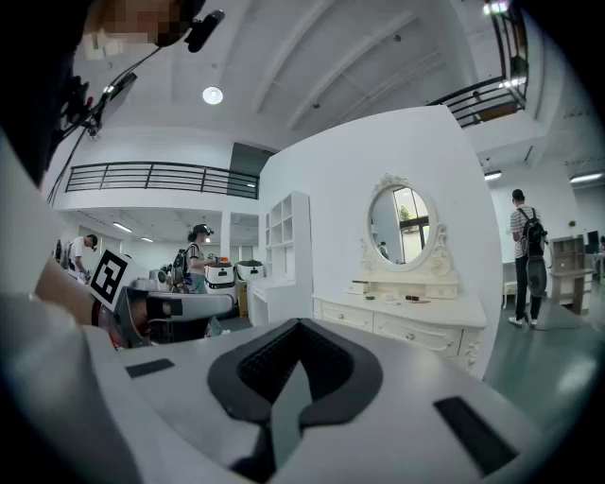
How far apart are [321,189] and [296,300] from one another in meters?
1.330

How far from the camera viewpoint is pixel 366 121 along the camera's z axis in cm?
108.0

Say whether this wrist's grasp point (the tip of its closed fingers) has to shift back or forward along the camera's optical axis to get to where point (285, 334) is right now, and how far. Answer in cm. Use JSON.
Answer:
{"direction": "back", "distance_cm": 2.0}

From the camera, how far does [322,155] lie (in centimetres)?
161.0

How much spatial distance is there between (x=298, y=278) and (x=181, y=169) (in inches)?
161.25

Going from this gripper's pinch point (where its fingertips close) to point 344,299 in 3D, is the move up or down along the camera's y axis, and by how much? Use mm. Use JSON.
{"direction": "down", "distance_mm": 275}

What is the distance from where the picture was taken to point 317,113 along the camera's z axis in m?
3.768

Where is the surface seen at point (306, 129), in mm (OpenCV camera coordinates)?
(168, -4288, 4377)

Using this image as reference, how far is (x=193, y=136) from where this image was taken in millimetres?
2974

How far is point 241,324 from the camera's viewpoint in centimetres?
197.5

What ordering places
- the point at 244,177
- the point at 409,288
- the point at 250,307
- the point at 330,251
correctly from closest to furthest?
the point at 409,288 < the point at 330,251 < the point at 250,307 < the point at 244,177

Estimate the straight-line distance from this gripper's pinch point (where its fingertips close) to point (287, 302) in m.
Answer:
1.537

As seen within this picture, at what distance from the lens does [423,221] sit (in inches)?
30.25

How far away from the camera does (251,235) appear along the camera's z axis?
4031mm

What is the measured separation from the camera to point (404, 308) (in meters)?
0.550

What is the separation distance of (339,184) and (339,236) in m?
0.540

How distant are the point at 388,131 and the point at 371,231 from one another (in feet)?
2.854

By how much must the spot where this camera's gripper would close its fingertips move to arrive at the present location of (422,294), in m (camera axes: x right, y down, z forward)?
(0.720, 0.236, 0.572)

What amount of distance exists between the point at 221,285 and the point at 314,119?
5.676m

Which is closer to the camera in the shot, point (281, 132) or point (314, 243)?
point (314, 243)

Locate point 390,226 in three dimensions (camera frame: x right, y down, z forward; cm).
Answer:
(67.4, -14.8, 97.9)

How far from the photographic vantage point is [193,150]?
300.1 centimetres

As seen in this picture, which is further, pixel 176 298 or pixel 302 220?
pixel 302 220

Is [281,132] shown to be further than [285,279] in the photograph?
Yes

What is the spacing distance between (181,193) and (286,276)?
332.3cm

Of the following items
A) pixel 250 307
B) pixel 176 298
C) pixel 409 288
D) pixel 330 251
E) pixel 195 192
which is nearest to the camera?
pixel 176 298

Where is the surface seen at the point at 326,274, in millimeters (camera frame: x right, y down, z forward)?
(269, 318, 1542)
